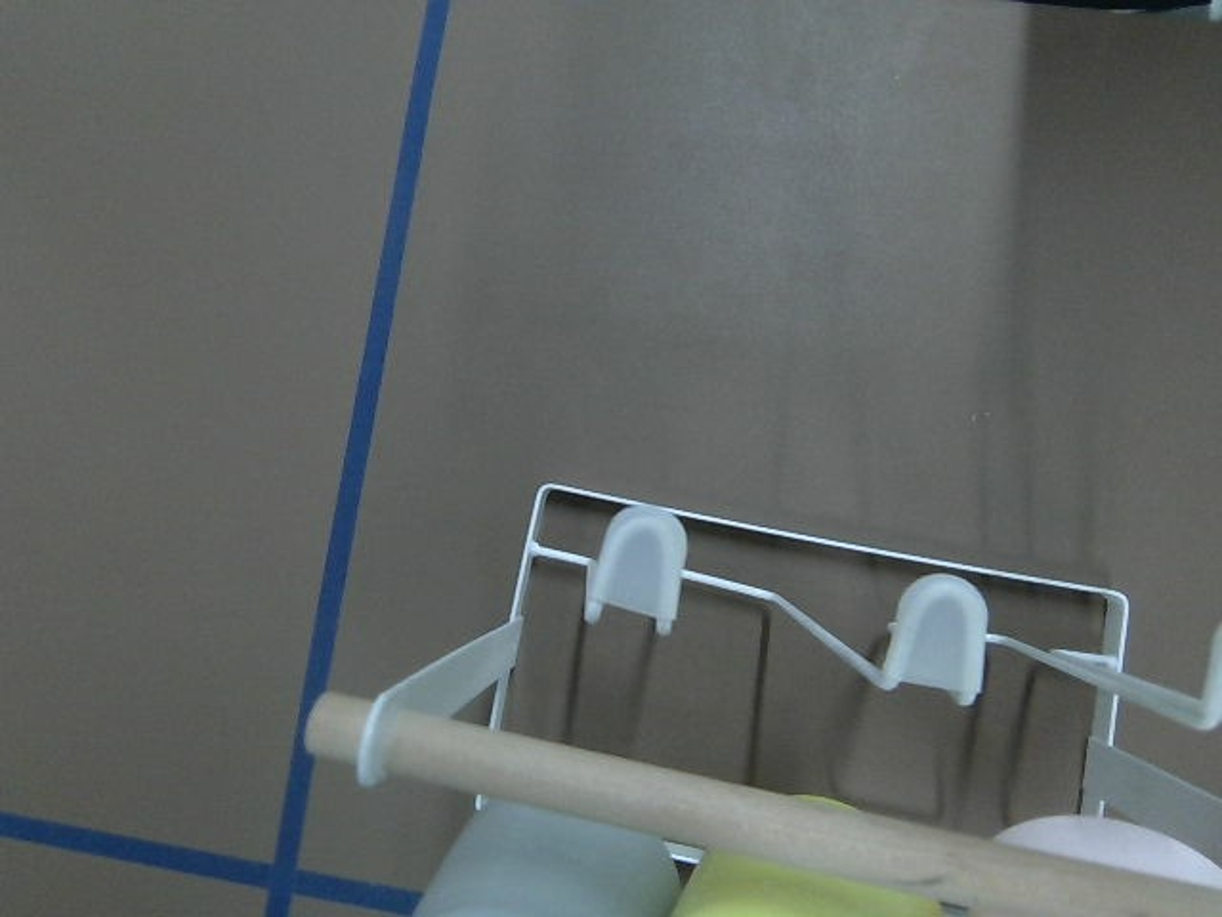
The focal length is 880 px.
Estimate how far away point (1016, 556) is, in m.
0.346
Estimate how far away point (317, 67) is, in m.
0.391
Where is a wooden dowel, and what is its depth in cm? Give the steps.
Location: (986, 877)
Edge pixels: (797, 866), (811, 805)
Size in pixels = √((811 - 797)² + (866 - 805)²) = 63 px
True size ≈ 1.2 cm
Depth = focal length · true size / size in pixels = 880 · 1.2 / 63 = 16.8 cm
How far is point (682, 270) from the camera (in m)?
0.369
